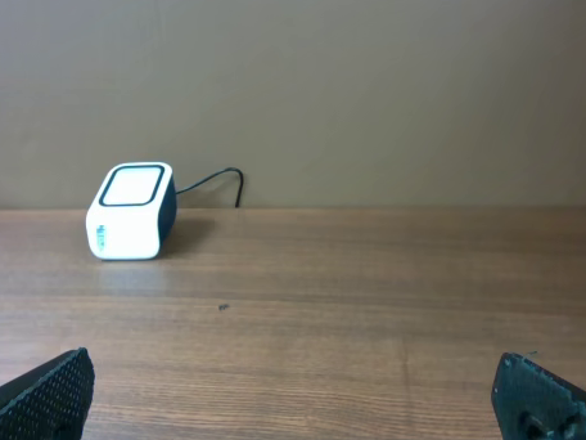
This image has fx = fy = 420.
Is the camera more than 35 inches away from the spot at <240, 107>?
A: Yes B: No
B
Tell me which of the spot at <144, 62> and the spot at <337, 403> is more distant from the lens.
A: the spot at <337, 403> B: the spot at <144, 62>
B
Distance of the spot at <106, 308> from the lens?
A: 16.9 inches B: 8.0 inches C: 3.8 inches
A
